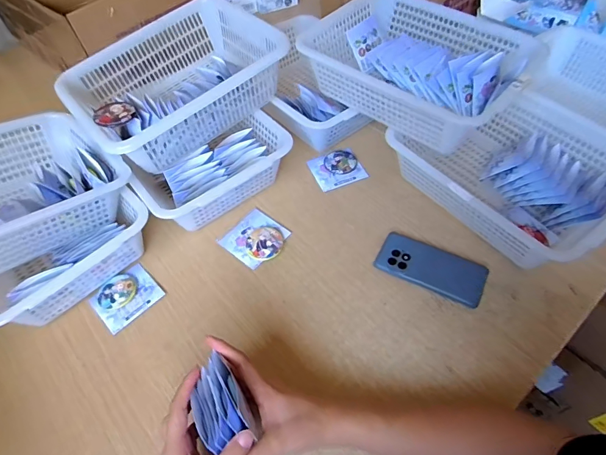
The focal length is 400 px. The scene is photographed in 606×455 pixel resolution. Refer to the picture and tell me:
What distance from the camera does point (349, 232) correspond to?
67.5 cm

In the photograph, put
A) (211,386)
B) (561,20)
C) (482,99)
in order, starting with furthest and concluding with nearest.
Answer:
(561,20) > (482,99) > (211,386)

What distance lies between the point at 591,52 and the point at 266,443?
37.01 inches

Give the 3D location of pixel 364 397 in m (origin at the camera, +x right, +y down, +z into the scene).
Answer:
(0.079, 0.220, 0.519)

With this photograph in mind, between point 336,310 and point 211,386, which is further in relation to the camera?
point 336,310

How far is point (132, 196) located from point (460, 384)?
545mm

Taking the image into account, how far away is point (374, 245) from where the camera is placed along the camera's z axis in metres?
0.657

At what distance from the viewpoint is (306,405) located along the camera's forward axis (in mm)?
448

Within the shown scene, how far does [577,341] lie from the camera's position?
0.773 m

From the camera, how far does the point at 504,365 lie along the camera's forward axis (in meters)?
0.549

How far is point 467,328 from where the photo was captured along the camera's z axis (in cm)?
57.4

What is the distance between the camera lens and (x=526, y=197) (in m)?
0.669

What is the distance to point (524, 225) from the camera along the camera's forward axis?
656 millimetres

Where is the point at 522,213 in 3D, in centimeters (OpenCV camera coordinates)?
(36.7, -2.4, 67.0)

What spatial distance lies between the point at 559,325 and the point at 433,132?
0.333 metres

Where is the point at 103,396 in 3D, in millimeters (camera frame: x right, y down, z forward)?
(-268, 227, 540)

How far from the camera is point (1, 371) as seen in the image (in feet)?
1.854

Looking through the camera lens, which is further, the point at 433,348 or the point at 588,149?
the point at 588,149

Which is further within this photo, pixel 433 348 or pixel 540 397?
pixel 540 397

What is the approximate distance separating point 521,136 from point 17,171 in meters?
0.870

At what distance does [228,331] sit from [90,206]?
0.279m

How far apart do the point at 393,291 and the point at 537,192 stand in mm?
294

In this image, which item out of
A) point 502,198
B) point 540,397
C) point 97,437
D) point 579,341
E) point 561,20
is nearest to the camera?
point 97,437
